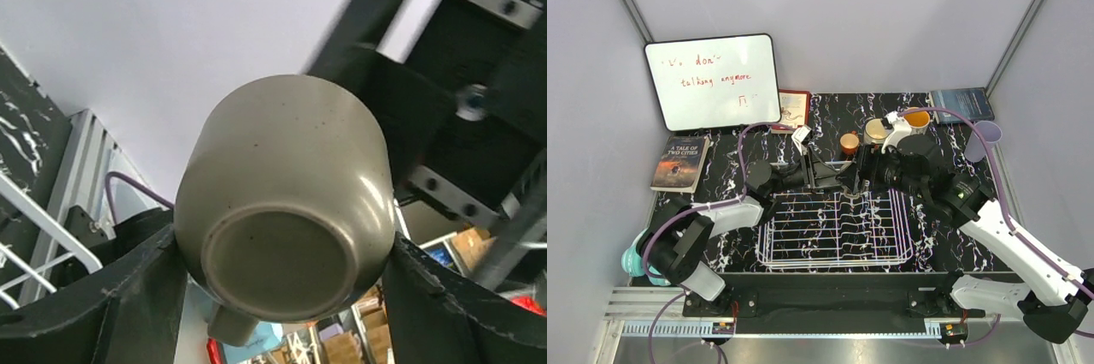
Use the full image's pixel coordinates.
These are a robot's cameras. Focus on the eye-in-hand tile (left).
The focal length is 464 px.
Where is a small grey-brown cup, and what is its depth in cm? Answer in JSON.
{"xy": [286, 214], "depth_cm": 10.9}
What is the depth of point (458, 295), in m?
0.091
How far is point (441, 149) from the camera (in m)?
0.214
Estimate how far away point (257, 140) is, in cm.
11.6
